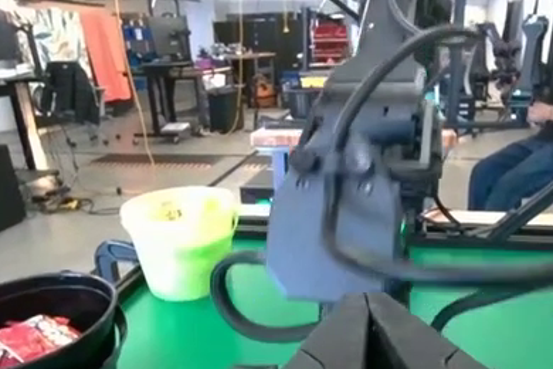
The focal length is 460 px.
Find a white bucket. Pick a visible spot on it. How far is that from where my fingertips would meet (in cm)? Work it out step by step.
Where the fingertips would meet: at (369, 314), depth ≈ 11.0 cm
White bucket: at (183, 244), depth ≈ 55.4 cm
Ahead = object depth − fingertip depth = 55.4 − 11.0 = 44.4 cm
Right of the fingertips ≈ -18.2 cm
Down from the fingertips ≈ -0.6 cm
Total distance = √(ahead² + right² + down²) = √(44.4² + (-18.2)² + (-0.6)²) = 48.0 cm
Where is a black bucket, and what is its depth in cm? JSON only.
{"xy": [73, 295], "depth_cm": 41.9}
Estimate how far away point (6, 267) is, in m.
2.73
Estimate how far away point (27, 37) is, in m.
3.82
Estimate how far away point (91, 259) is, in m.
2.83
